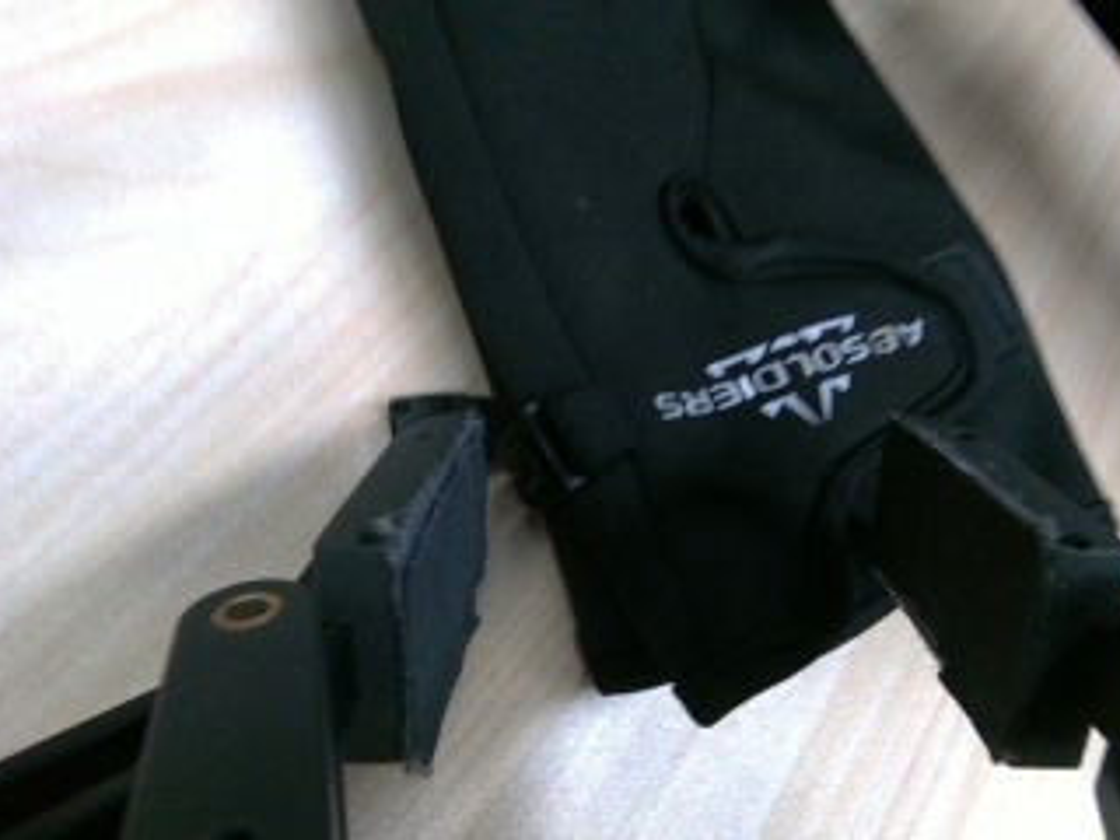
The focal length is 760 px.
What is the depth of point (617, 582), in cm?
10.0
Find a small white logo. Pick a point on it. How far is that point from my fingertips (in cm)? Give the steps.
Where the fingertips would meet: pixel (681, 470), depth ≈ 11.4 cm
Small white logo: pixel (810, 358), depth ≈ 11.5 cm
Ahead = object depth - fingertip depth = 11.5 - 11.4 = 0.1 cm
Right of the fingertips ≈ 2.0 cm
Down from the fingertips ≈ -1.7 cm
Total distance = √(ahead² + right² + down²) = √(0.1² + 2.0² + (-1.7)²) = 2.6 cm
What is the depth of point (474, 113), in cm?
11.3
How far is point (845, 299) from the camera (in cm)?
12.5
